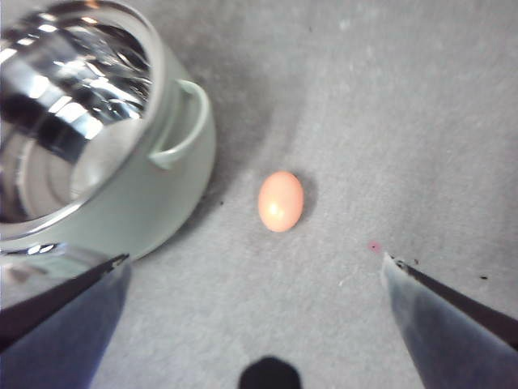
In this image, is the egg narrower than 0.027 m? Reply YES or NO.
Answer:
NO
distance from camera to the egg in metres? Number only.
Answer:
0.33
